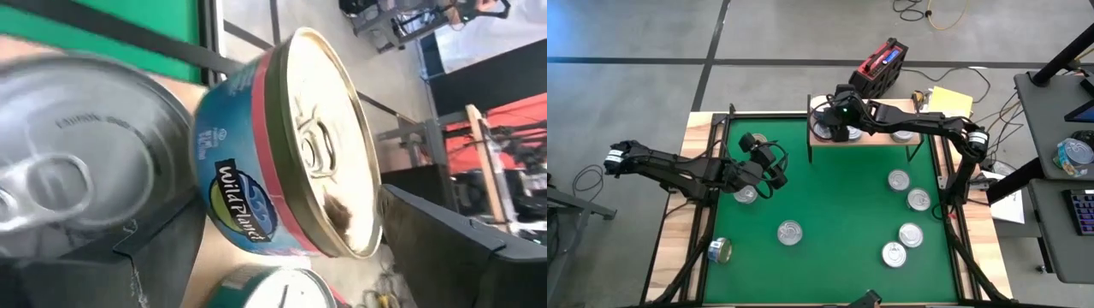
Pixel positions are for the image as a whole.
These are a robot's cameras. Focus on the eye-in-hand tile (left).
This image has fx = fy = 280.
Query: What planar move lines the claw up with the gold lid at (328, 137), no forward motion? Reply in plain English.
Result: Move 1.4 centimetres right and 1.9 centimetres up.
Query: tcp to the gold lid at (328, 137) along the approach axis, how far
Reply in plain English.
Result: 1.9 centimetres ahead.
